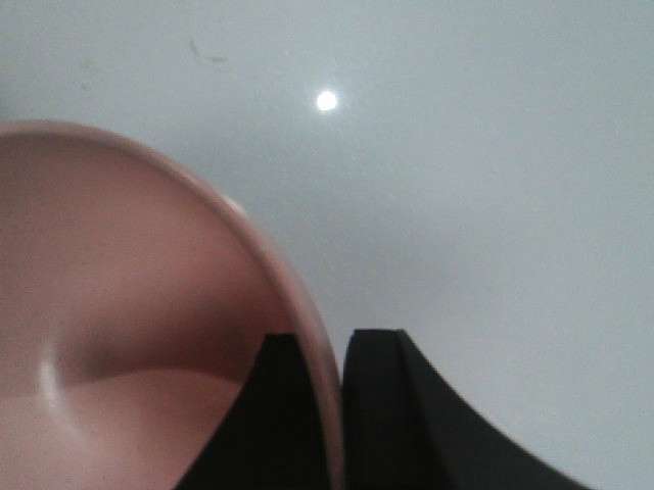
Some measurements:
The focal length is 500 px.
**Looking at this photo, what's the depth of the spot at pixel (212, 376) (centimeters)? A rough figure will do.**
About 15cm.

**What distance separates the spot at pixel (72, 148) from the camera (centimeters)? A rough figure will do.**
About 11cm.

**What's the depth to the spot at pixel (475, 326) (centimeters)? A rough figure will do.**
About 27cm.

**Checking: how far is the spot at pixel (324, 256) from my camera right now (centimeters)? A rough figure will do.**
About 28cm.

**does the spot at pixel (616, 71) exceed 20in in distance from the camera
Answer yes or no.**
No.

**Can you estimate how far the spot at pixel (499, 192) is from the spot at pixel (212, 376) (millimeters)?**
About 201mm.

